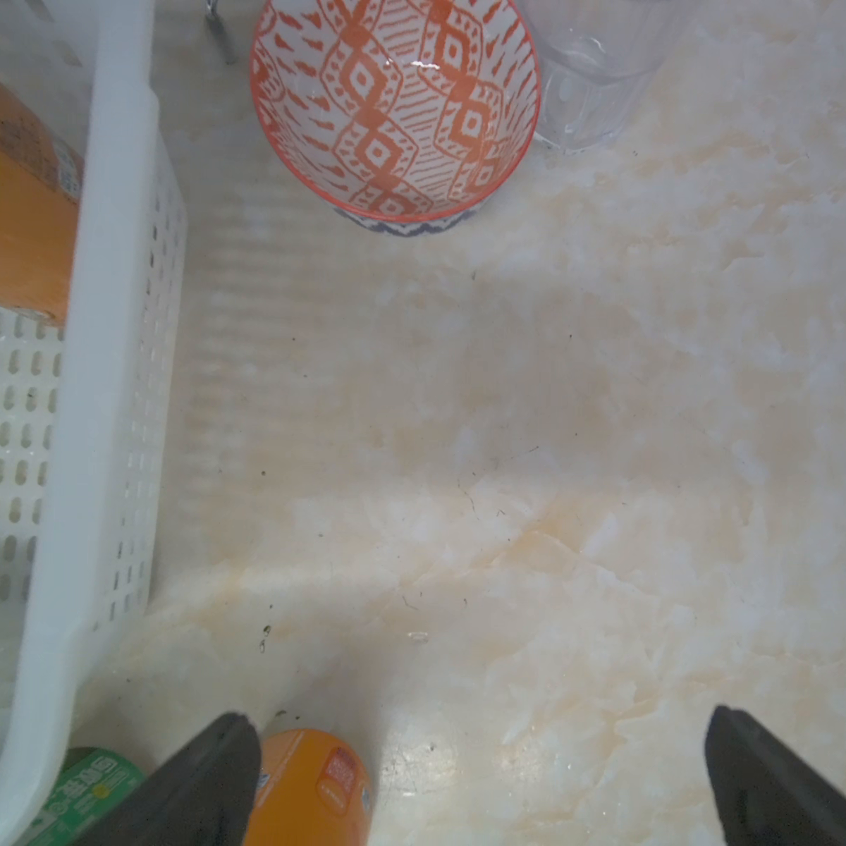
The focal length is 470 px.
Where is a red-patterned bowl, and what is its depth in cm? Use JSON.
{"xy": [397, 89], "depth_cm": 23.2}
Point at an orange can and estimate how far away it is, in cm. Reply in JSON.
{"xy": [313, 794], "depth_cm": 17.7}
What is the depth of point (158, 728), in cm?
21.3
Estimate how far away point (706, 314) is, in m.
0.254
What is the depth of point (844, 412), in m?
0.257
